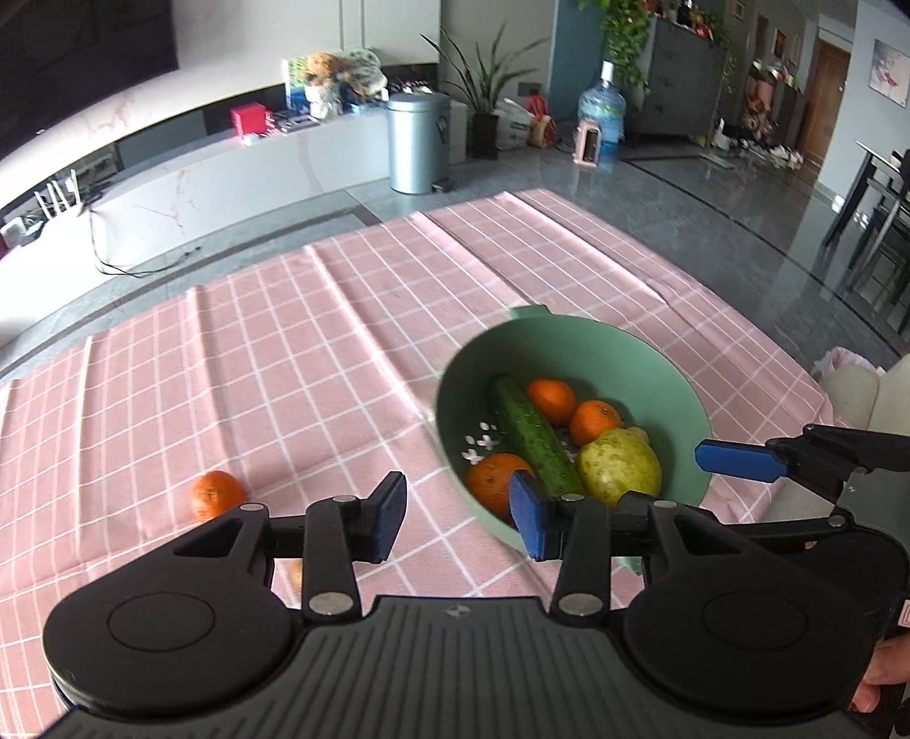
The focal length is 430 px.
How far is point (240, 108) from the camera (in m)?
1.334
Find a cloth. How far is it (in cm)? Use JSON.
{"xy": [295, 373], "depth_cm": 39.3}
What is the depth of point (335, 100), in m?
1.447
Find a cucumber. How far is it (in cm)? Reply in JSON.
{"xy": [529, 435], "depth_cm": 29.3}
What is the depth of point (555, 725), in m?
0.037
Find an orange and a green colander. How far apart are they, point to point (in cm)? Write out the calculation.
Orange: at (554, 398), depth ≈ 32.7 cm
Green colander: at (608, 365), depth ≈ 34.3 cm
Offset in the image plane ≈ 5.8 cm
Depth offset = 34.3 − 32.7 = 1.6 cm
Total distance = √(offset in the image plane² + depth offset²) = √(5.8² + 1.6²) = 6.0 cm
